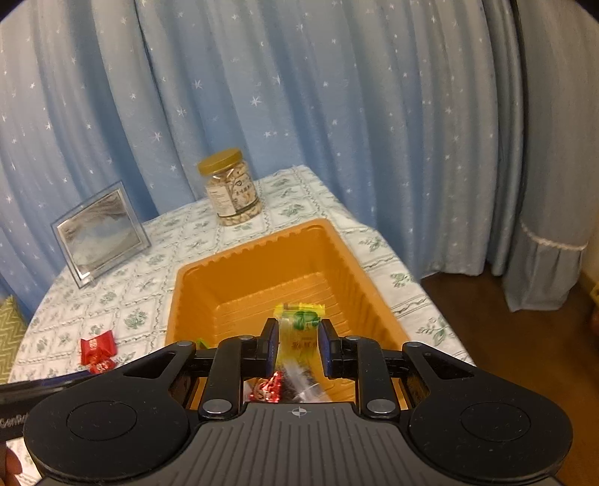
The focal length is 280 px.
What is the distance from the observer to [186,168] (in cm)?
73.1

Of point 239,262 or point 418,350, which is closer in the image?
point 418,350

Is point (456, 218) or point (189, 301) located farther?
point (456, 218)

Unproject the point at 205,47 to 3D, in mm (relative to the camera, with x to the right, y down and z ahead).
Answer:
(-261, -592, 586)

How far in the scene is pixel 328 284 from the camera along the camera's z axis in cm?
36.0

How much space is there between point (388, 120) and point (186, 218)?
2.105 ft

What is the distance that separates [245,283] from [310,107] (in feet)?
2.087

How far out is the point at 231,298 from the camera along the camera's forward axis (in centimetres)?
37.9

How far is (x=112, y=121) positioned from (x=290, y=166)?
1.911ft

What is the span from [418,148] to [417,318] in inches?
30.71

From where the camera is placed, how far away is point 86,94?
0.540 metres

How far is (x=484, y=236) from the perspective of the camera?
108.3 cm

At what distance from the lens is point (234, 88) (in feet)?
2.132

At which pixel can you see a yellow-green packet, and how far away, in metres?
(300, 322), 0.136 metres

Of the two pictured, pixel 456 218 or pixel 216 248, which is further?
pixel 456 218

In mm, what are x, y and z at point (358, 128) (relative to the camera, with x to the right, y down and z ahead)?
(191, -419, 818)

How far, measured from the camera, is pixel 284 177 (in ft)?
2.331

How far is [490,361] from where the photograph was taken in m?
0.885
